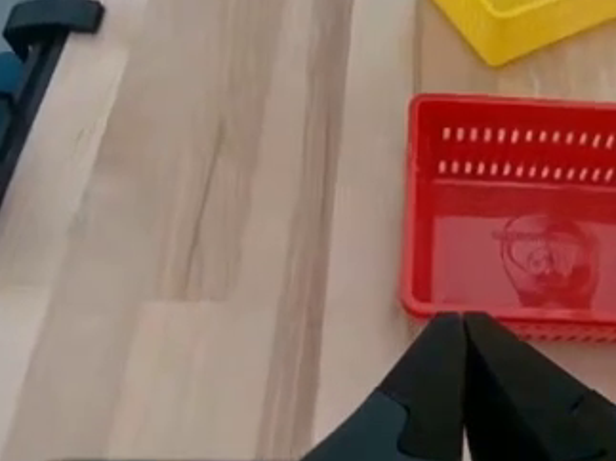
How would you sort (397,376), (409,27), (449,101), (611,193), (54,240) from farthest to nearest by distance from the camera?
(409,27)
(54,240)
(611,193)
(449,101)
(397,376)

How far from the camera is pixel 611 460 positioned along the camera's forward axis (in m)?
0.055

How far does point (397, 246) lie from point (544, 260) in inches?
3.00

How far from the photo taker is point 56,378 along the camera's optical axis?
313mm

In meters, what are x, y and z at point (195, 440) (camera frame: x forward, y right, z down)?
(0.290, -0.049, 0.094)

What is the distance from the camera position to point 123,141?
382 mm

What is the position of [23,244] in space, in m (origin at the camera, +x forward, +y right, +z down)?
(0.353, -0.147, 0.007)

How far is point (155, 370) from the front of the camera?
1.012 ft

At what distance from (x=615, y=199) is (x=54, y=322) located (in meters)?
0.295

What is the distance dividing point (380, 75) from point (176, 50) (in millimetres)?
132

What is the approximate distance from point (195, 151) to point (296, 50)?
9.5 cm

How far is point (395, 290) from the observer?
12.36 inches

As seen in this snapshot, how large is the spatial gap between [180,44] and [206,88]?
0.044 meters

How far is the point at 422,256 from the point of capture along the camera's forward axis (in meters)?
0.300

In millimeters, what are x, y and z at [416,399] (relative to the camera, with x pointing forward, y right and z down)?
(71, 13, 19)

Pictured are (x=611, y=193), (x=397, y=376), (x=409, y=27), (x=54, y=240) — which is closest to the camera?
(x=397, y=376)

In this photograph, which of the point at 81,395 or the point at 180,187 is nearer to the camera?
the point at 81,395

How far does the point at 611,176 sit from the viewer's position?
0.314 m

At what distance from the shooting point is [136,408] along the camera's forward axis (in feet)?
0.986

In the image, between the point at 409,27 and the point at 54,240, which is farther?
the point at 409,27

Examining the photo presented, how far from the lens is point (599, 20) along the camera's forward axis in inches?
14.99

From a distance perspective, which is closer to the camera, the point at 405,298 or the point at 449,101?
the point at 405,298

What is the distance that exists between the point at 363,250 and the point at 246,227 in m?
0.064
